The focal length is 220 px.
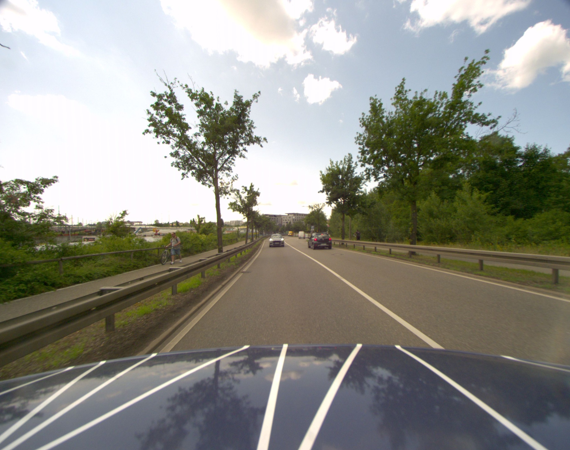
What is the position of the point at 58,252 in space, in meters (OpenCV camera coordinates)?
(-8.27, 1.00, 7.96)

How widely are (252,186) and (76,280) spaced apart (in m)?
18.3

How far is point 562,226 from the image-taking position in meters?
15.3

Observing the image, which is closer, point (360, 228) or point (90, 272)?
point (90, 272)

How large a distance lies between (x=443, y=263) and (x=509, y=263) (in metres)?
4.32

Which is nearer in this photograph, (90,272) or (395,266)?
(90,272)

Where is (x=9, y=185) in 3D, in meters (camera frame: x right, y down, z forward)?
(-9.22, -1.30, 7.42)

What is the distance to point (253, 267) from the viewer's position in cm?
1093

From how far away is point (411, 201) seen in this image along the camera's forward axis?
1187 cm

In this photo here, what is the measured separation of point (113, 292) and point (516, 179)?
31.5 metres

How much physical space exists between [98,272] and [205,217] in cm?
2607

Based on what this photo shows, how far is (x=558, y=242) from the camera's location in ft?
44.3

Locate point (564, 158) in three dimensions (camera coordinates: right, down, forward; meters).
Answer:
(38.40, -9.06, 30.33)

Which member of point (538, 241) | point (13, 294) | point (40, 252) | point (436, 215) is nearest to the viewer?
point (13, 294)

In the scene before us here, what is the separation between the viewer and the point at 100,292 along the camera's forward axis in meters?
6.29

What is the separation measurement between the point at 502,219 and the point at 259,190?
882 inches

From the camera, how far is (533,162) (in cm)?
2120

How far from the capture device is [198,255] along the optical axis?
16.6m

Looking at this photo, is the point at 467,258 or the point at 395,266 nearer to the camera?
the point at 467,258

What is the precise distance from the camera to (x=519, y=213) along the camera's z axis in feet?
68.6

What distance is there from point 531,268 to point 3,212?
15663 mm

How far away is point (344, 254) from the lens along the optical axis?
1586 centimetres

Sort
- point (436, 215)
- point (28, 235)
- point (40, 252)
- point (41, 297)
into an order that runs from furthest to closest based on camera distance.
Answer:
point (436, 215)
point (40, 252)
point (28, 235)
point (41, 297)
